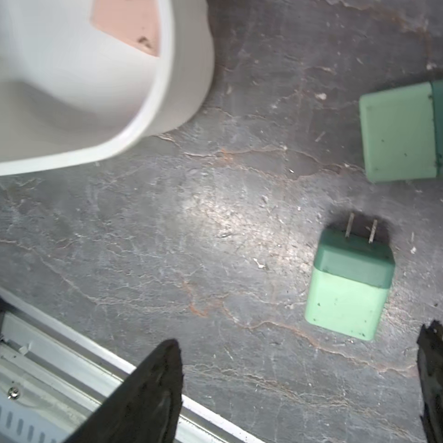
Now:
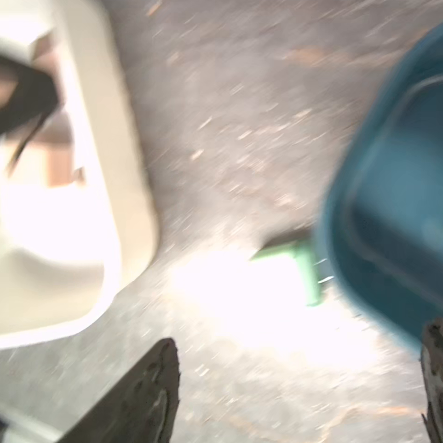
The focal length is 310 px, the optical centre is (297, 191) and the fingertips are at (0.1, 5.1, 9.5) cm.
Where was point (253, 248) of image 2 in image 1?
[354, 95]
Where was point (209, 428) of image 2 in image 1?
[262, 335]
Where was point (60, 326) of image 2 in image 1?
[74, 154]
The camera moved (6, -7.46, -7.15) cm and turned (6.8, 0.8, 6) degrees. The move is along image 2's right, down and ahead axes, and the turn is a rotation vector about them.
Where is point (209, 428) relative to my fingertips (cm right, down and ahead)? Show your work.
In image 1: (262, 335)
Lens distortion: small
Corrected for the turn = (262, 335) rotated by (-6.8, -0.8, -6) degrees = (273, 386)
Shift in x = 273 − 209 = 64 px
Pixels from centre = 273 − 297 = -24 px
Depth = (focal length × move right − pixels from centre × move ahead) / shift = (310 × 6 − (-24) × (-7.15)) / 64 = (1860 − 171.6) / 64 = 1688.4 / 64 = 26.4 cm
Right of the camera ≈ -7.5 cm
Down from the camera ≈ 19.0 cm
From the fingertips = (right, down, depth) − fingertips = (-7.5, 19.0, 26.4) − (0.1, 5.1, 9.5) = (-7.6, 13.9, 16.9) cm
Would the fingertips close on that exact spot? no
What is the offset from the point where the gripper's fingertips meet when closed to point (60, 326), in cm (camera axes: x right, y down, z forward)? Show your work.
In image 1: (74, 154)
Lens distortion: small, but non-square pixels can throw off triangulation
Depth ≈ 20.7 cm
Right of the camera ≈ -15.8 cm
Down from the camera ≈ 8.5 cm
From the fingertips = (right, down, depth) − fingertips = (-15.8, 8.5, 20.7) − (0.1, 5.1, 9.5) = (-15.9, 3.4, 11.2) cm
Would the fingertips close on that exact spot? no
